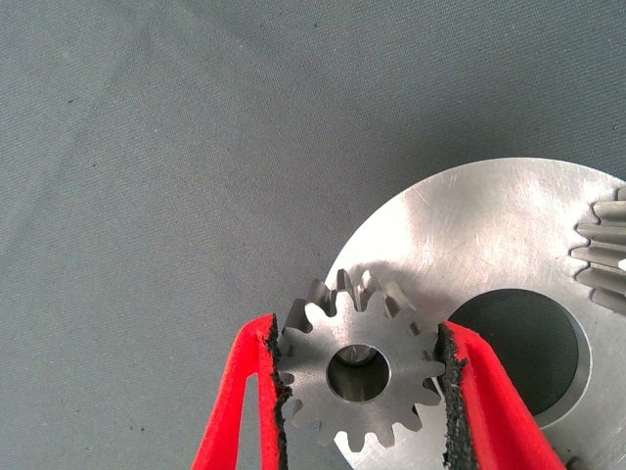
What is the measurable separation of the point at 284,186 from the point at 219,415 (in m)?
0.087

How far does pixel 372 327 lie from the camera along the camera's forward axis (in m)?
0.087

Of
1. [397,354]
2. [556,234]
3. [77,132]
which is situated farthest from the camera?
[77,132]

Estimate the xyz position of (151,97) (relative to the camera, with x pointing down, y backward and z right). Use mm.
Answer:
(-53, -142, -63)

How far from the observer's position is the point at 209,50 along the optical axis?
0.451 ft

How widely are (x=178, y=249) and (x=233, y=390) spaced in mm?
85

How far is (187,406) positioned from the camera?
0.152m

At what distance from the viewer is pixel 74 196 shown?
149 millimetres

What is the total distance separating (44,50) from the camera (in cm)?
14.5

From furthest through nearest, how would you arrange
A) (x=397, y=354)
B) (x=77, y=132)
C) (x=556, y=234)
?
(x=77, y=132) → (x=556, y=234) → (x=397, y=354)

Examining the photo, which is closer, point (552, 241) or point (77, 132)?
point (552, 241)

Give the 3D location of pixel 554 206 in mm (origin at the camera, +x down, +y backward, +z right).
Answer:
(-11, -121, 75)

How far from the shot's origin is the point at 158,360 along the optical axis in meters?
0.151

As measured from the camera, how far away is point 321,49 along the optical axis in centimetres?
13.3

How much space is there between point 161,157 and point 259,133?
39 millimetres

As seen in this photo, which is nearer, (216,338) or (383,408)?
(383,408)

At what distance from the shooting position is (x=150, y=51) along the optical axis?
0.460 feet

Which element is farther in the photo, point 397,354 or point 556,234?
point 556,234

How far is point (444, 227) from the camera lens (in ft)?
0.413

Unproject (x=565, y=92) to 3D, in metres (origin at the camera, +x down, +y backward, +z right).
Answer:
(-0.049, -0.125, 0.082)

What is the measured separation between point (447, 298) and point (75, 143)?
5.94 inches

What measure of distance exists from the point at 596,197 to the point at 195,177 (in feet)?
0.448

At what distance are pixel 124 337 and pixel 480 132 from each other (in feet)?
0.510
